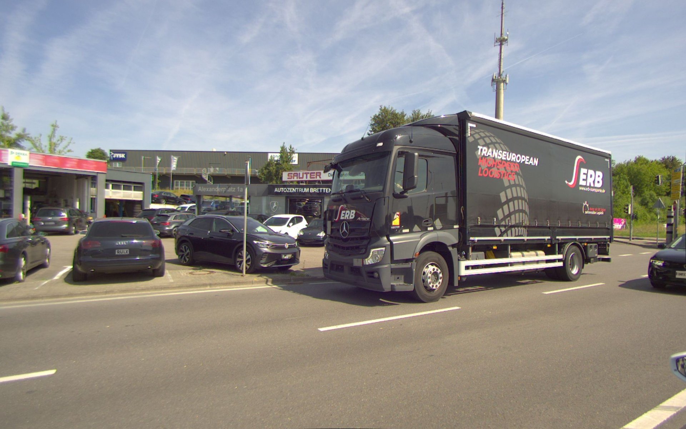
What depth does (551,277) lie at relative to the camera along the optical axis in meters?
10.2

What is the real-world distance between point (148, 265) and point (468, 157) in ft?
25.6

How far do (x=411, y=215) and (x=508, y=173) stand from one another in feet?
10.5

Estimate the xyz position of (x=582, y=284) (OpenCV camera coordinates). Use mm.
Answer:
(6132, 1672, 9110)

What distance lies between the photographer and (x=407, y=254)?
6847 mm

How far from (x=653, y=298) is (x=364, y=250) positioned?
239 inches

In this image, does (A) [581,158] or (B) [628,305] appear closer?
(B) [628,305]

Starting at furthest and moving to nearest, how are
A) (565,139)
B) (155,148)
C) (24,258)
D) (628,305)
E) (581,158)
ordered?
(155,148), (581,158), (565,139), (24,258), (628,305)

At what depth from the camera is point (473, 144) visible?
7925mm

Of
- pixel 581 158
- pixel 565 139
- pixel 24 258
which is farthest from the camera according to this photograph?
pixel 581 158

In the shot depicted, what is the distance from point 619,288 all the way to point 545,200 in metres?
2.60

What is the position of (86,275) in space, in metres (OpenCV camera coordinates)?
(-6.33, 1.37, 8.59)

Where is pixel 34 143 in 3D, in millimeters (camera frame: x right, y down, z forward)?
(-34057, -7772, 38502)

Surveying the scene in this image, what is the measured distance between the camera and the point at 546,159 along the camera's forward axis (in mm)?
9606

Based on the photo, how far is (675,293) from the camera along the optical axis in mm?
7876

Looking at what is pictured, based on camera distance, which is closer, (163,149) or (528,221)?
(528,221)

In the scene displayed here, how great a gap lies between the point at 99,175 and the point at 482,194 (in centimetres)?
2843

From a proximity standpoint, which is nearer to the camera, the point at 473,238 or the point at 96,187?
the point at 473,238

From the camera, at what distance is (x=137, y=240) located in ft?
26.6

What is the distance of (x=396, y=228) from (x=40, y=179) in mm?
44072

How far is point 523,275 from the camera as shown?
10.7 metres

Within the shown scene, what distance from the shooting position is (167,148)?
7238 cm

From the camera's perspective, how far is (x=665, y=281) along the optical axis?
9392mm
